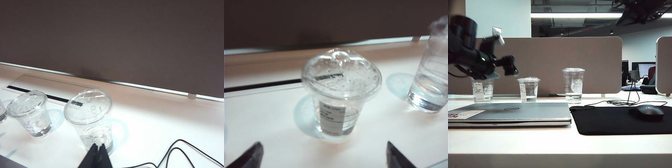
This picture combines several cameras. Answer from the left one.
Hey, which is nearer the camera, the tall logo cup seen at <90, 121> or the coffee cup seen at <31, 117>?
the tall logo cup
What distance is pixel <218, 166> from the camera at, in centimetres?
34.3 cm
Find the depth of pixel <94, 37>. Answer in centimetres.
51.9 cm
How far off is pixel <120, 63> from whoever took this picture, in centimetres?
54.1 cm
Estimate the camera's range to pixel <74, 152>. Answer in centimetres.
42.0 cm
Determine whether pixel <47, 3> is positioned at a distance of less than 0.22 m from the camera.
nope
